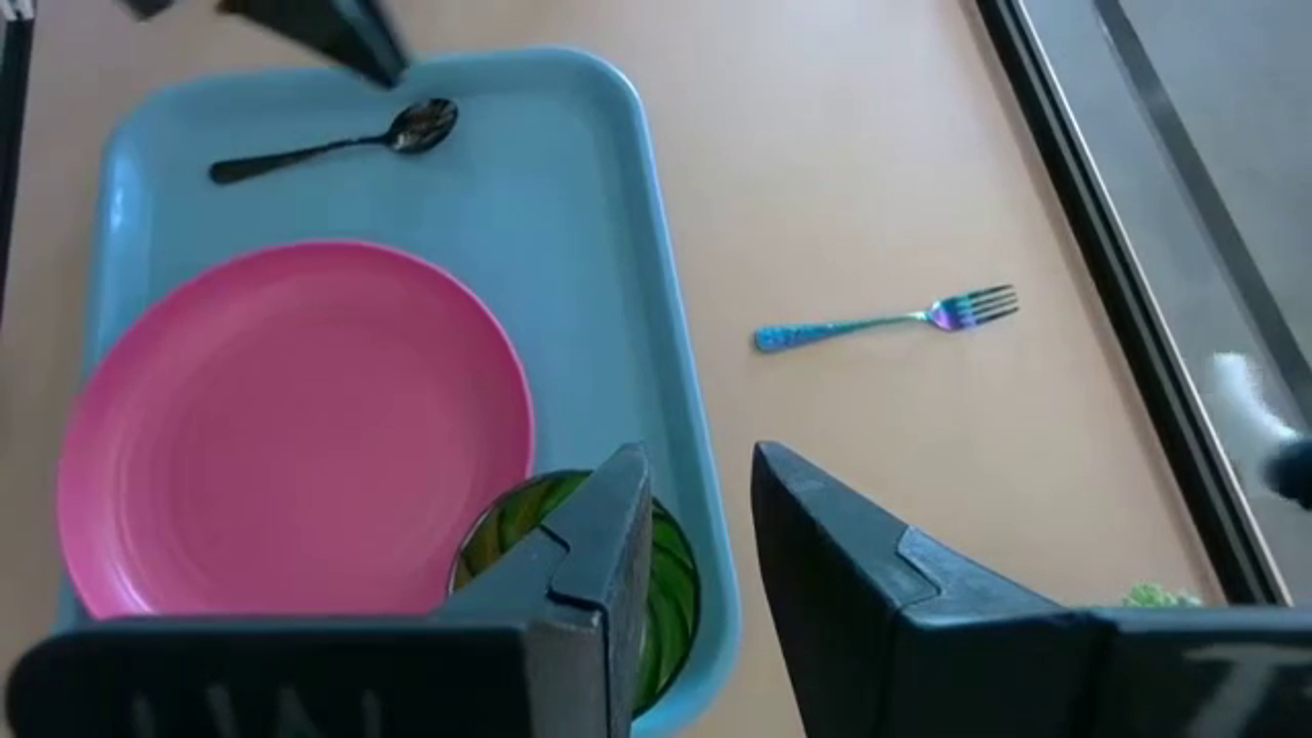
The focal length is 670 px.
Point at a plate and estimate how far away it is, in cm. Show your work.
Pixel: (298, 441)
Endpoints: (68, 430), (531, 427)
Apparent size = sqrt((531 - 68)^2 + (430 - 427)^2) = 463 px
True size ≈ 24.6 cm
Distance = focal length * true size / apparent size = 670 * 24.6 / 463 = 35.6 cm
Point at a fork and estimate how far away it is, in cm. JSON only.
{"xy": [964, 310], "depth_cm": 46.2}
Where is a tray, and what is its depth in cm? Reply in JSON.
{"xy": [521, 206], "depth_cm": 45.7}
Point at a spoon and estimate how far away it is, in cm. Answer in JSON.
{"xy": [425, 121], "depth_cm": 46.3}
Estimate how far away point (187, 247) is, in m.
0.429
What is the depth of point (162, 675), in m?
0.034
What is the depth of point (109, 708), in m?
0.034
